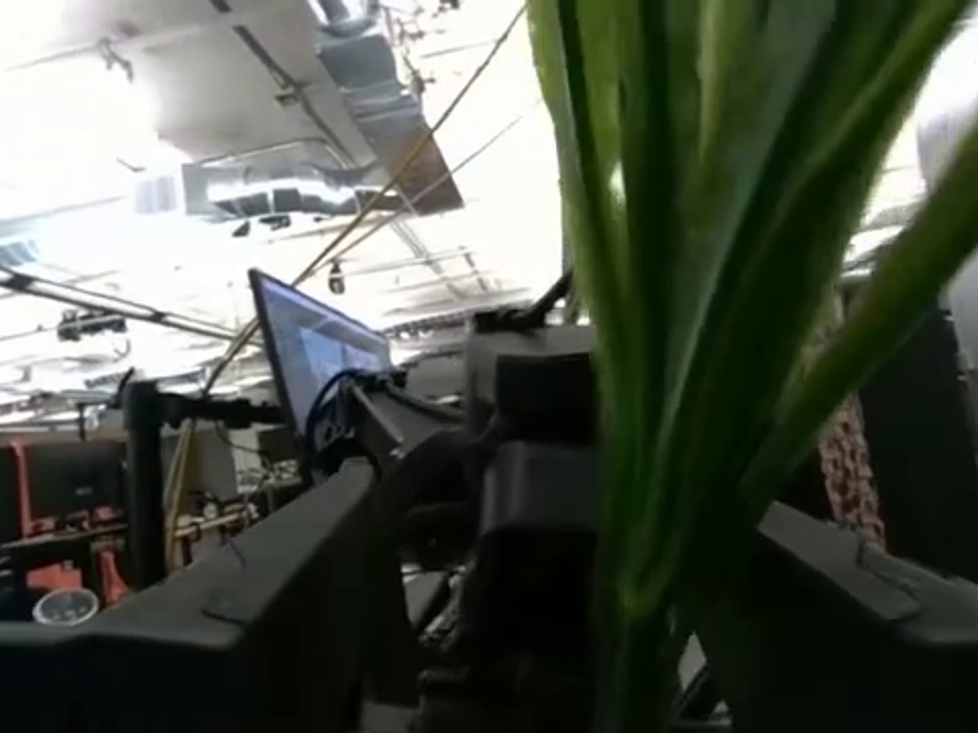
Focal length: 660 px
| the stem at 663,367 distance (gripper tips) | 1.5 in |
